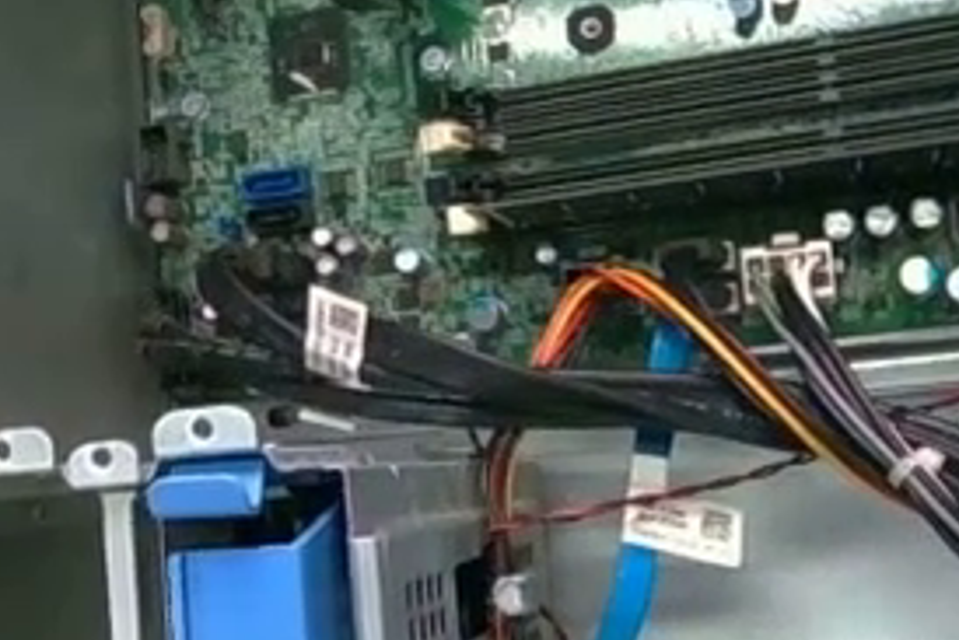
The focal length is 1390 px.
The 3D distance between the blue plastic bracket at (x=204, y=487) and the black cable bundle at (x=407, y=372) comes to eighty-two millimetres.
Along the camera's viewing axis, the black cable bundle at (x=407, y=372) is two hundred eighty millimetres out.
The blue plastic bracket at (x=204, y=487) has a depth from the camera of two hundred ten millimetres.
